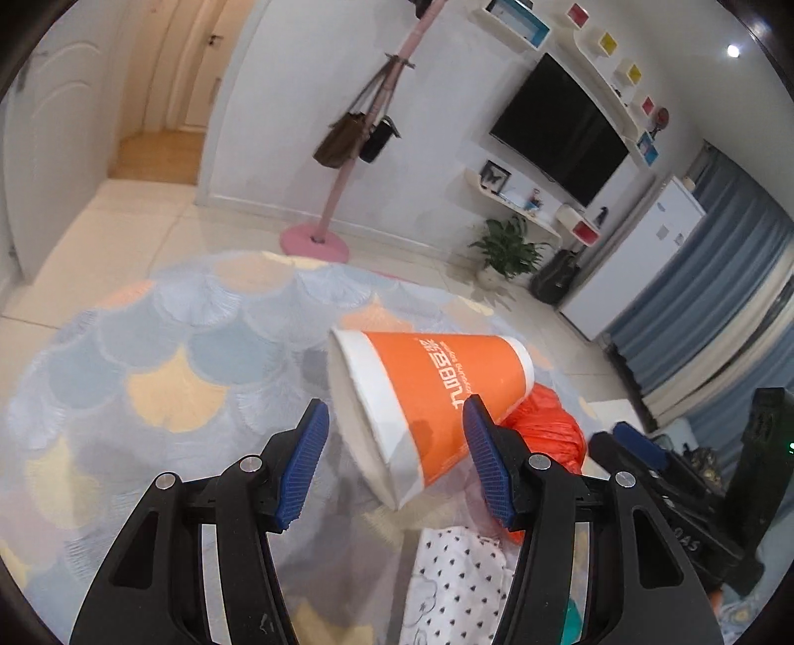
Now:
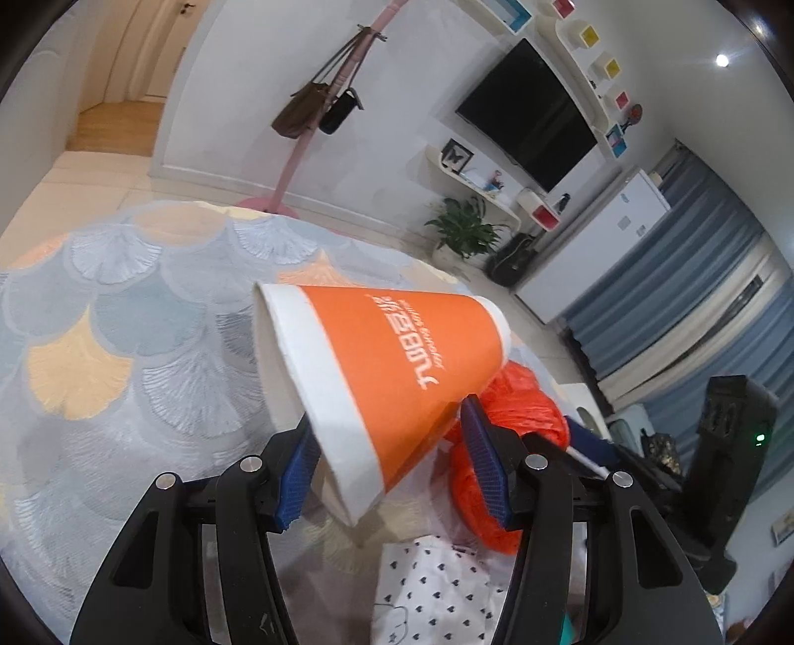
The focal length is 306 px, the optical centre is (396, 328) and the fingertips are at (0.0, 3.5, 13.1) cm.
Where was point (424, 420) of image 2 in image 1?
[457, 433]
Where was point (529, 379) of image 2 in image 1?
[553, 399]
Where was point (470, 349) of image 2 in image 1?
[496, 378]
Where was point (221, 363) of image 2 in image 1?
[300, 390]
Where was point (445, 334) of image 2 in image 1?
[475, 367]
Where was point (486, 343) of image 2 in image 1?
[510, 373]
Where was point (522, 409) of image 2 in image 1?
[545, 424]
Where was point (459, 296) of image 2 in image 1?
[488, 336]
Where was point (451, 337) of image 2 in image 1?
[480, 369]
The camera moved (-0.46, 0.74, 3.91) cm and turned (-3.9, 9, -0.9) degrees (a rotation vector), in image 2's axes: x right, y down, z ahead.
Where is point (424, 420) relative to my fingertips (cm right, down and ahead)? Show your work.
Same point in image 1: (457, 433)
Lens distortion: too large to triangulate
Estimated depth: about 10.8 cm
Right of the camera: about 1.0 cm
Down from the camera: about 3.4 cm
From the fingertips = (right, down, depth) - fingertips = (1.0, 3.4, 10.8) - (0.0, 3.5, 13.1) = (1.0, -0.1, -2.3) cm
If I closed now, would that point be between the fingertips? yes
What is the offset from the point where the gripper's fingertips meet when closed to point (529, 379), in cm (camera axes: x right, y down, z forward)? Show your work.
Same point in image 1: (553, 399)
Lens distortion: too large to triangulate
Estimated depth: about 18.5 cm
Right of the camera: about 8.7 cm
Down from the camera: about 3.4 cm
From the fingertips = (right, down, depth) - fingertips = (8.7, 3.4, 18.5) - (0.0, 3.5, 13.1) = (8.7, -0.1, 5.4) cm
If I closed now, would that point be between the fingertips? no
